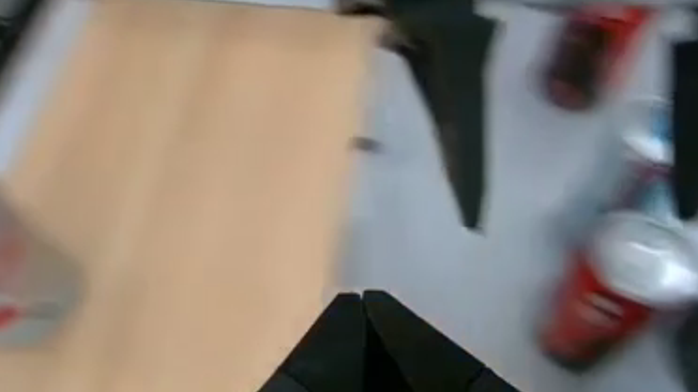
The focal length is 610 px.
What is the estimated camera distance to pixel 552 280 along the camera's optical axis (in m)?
0.458

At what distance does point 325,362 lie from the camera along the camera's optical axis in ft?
0.245

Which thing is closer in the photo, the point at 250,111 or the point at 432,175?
the point at 250,111

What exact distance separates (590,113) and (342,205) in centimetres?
30.7

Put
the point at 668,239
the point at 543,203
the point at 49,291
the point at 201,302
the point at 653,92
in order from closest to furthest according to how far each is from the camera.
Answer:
the point at 49,291 → the point at 201,302 → the point at 668,239 → the point at 543,203 → the point at 653,92

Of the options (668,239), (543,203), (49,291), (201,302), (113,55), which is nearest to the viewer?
(49,291)

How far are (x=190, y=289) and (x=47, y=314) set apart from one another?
0.066m

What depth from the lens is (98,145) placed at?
0.334 metres

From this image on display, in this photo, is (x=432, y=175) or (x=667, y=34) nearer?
(x=432, y=175)

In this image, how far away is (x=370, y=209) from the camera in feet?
1.593

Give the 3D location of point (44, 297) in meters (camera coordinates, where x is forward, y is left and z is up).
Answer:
(0.262, 0.138, -0.046)

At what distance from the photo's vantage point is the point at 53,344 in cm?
27.7

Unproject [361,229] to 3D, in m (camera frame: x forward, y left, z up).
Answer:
(0.477, -0.008, -0.027)

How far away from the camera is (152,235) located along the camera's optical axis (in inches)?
12.09

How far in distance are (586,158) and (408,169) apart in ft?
0.475

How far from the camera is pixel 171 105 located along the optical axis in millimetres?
349

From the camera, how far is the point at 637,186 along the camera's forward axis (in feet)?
1.218

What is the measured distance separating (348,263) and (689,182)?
0.866 feet

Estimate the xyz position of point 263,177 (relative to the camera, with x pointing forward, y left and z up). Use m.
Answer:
(0.326, 0.047, 0.010)

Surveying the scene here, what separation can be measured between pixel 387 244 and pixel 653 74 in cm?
28.9

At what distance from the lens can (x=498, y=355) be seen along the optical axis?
430 millimetres

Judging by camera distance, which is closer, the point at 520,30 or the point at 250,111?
the point at 250,111

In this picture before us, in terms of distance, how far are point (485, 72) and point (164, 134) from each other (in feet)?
0.666
